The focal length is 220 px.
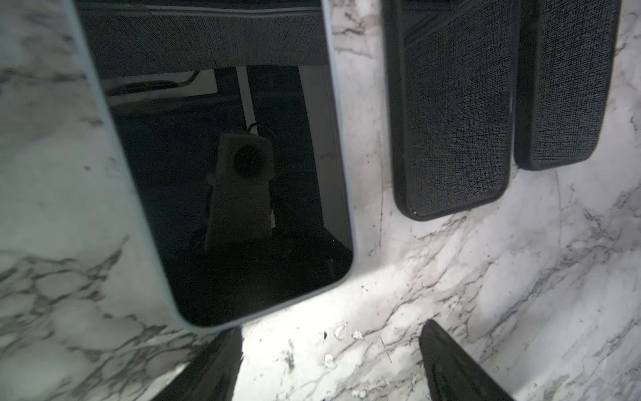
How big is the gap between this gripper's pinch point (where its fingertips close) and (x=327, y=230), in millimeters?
41

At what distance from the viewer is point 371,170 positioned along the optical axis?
108 mm

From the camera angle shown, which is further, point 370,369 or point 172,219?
point 370,369

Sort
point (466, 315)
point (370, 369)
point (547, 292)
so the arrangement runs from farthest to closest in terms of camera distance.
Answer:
point (547, 292) → point (466, 315) → point (370, 369)

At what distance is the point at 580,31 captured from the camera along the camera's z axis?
131 mm

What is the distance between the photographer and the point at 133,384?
0.09 metres

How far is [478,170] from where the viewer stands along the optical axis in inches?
4.79

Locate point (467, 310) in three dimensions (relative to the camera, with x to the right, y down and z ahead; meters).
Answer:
(0.091, 0.065, 0.149)

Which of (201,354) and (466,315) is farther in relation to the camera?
(466,315)

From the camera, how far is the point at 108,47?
0.07 meters

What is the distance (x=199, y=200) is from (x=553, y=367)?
0.31 meters

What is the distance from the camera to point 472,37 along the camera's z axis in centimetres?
10.7

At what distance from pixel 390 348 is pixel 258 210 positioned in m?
0.11

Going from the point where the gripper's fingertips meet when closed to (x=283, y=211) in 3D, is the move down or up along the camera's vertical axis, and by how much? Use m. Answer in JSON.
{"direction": "up", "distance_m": 0.049}

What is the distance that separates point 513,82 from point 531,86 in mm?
19

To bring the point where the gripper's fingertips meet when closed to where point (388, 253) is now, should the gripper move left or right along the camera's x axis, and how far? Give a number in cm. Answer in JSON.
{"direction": "right", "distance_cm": 3.2}

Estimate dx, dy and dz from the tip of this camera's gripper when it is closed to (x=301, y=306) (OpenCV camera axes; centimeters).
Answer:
(-1.2, -0.7, 1.2)

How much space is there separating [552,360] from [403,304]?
19.0 cm

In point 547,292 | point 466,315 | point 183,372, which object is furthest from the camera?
point 547,292

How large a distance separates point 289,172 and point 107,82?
60 millimetres

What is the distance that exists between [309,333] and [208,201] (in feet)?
0.25

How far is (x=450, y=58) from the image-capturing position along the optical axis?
0.10 meters

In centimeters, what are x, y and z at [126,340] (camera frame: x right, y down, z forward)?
(-7.5, 4.7, 8.3)

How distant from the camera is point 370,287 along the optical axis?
0.388ft

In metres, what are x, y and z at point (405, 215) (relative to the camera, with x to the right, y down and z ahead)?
(0.039, 0.005, 0.116)

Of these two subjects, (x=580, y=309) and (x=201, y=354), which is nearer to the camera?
(x=201, y=354)

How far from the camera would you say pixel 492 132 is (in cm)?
12.1
